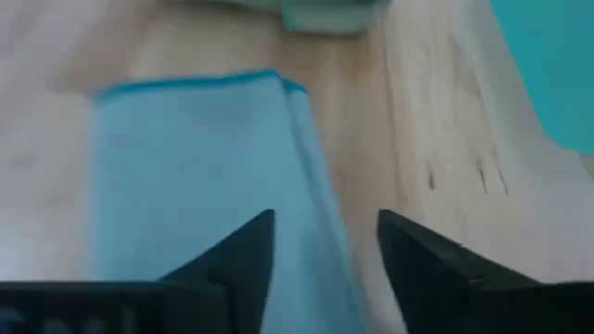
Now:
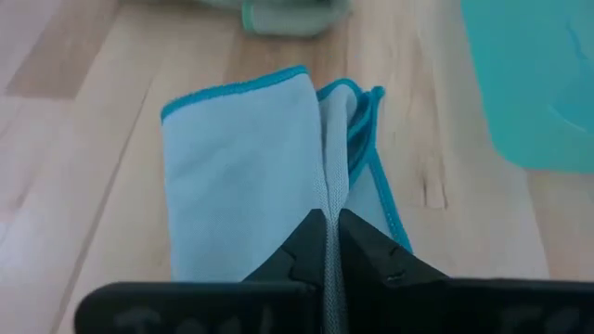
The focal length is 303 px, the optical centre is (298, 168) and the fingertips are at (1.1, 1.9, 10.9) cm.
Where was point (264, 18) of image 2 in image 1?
[306, 16]
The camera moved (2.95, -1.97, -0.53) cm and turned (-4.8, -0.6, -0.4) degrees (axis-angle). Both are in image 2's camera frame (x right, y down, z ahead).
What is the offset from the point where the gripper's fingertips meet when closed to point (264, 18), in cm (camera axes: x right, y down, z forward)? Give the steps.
In image 1: (306, 16)
Lens distortion: small
With the camera's turn undone = (306, 16) rotated by (4.8, 0.6, 0.4) degrees = (311, -17)
Disparity in x = 311 − 264 = 47 px
Pixels from centre = 311 − 298 = 13 px
Depth = (focal length × move right − pixels from centre × move ahead) ÷ disparity = (303 × 2.95 − 13 × (-0.53)) ÷ 47 = (893.85 − (-6.89)) ÷ 47 = 900.74 ÷ 47 = 19.2 cm
Right of the camera = (x − centre x) × depth ÷ focal length = (264 − 298) × 19.2 ÷ 303 = -2.2 cm
Down from the camera = (y − centre y) × depth ÷ focal length = (18 − 168) × 19.2 ÷ 303 = -9.5 cm
Offset = (right, down, depth) − fingertips = (-2.2, -9.5, 19.2) − (1.1, 1.9, 10.9) = (-3.3, -11.4, 8.3) cm
Between the fingers? no
